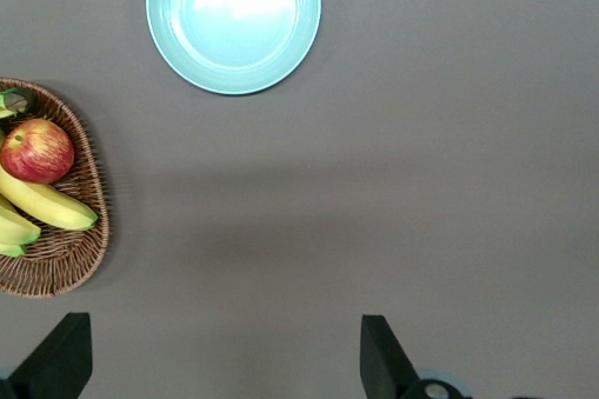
Teleop here, how wide is the apple so I can set the jaws?
=> The true width of the apple is 7.4 centimeters.
What's the distance from my viewpoint to the brown wicker basket?
=> Along the camera's viewing axis, the brown wicker basket is 58.3 centimeters out.
Not the pixel distance, the real one: how far is the apple @ <37, 152> from the brown wicker basket @ <62, 258>?
=> A string stretched from the apple @ <37, 152> to the brown wicker basket @ <62, 258> would measure 15.4 centimeters.
